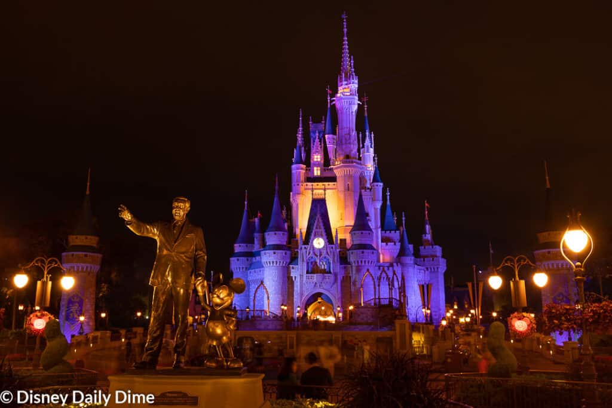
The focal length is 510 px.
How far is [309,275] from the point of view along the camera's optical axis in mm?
50812

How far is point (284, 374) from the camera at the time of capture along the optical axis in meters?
9.12

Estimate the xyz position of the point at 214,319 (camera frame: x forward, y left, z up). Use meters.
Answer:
(7.86, 1.41, -1.79)

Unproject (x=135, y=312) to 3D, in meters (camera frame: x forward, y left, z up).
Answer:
(47.97, 16.00, -10.23)

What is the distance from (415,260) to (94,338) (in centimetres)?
4033

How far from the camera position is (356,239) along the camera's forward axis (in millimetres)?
52312

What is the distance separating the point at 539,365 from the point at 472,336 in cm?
552

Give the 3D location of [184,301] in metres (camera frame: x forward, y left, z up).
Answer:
(7.97, 1.90, -1.53)

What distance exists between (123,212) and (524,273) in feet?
228

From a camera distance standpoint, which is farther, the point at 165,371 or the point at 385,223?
the point at 385,223

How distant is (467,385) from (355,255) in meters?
41.5

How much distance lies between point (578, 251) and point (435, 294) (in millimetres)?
52827

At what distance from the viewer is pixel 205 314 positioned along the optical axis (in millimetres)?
48688

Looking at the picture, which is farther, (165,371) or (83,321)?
(83,321)

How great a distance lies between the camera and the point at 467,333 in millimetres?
32000

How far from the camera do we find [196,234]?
8.38m

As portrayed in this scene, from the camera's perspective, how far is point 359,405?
620cm

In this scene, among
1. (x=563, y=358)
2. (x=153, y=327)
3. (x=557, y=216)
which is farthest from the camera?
(x=557, y=216)

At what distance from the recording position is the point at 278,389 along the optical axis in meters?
8.90

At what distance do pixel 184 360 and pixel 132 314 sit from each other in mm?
43398

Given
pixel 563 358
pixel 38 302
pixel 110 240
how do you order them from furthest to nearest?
pixel 110 240, pixel 563 358, pixel 38 302

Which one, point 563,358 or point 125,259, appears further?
point 125,259

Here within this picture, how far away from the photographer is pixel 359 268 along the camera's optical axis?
51.1m
